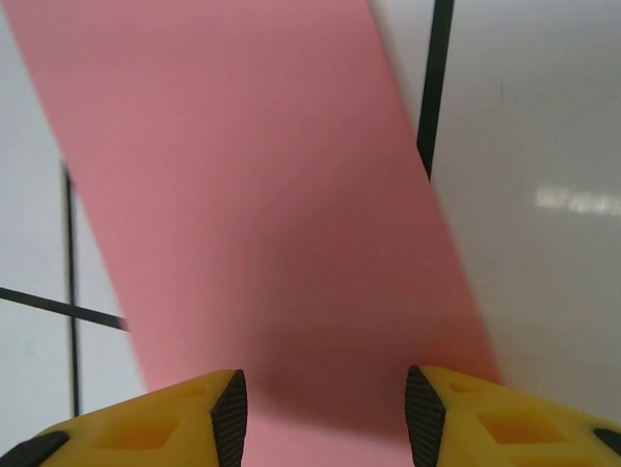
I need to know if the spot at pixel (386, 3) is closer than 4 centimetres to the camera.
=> nope
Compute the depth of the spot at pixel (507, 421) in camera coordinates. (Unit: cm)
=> 6.9 centimetres
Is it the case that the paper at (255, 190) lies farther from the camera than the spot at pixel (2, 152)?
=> nope
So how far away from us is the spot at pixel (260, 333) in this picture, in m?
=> 0.107 metres
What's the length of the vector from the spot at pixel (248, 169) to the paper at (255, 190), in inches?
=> 0.2 inches
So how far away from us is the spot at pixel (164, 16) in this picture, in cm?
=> 10.2 centimetres
